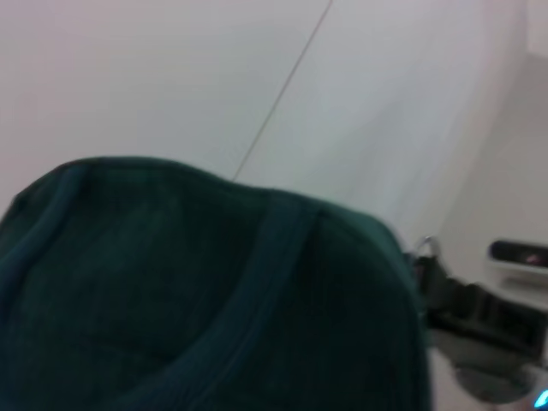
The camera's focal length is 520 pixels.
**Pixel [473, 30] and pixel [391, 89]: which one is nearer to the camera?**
pixel [391, 89]

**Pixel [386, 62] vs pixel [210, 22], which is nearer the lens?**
pixel [210, 22]

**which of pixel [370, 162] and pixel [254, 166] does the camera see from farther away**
pixel [370, 162]

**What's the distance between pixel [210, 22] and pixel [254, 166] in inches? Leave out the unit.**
8.2

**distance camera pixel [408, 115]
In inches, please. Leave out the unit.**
39.2

